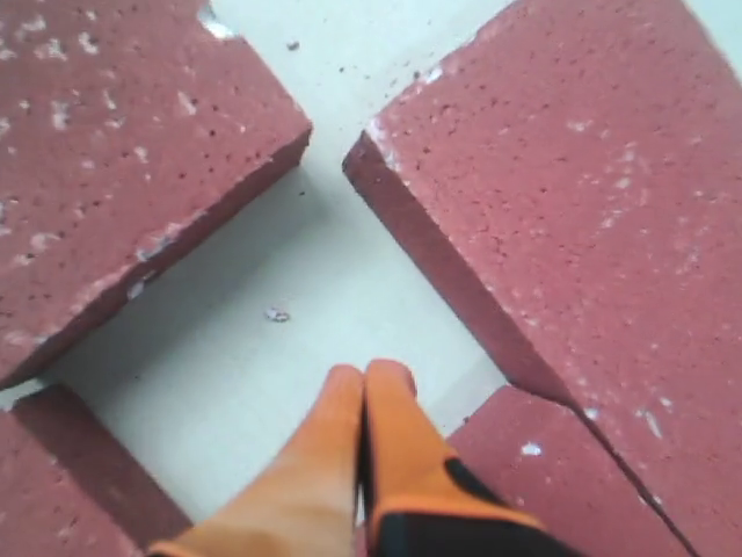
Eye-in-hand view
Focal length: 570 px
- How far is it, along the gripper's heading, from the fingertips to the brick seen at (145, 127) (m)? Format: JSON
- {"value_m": 0.060}
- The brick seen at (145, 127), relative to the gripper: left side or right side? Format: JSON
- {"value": "left"}
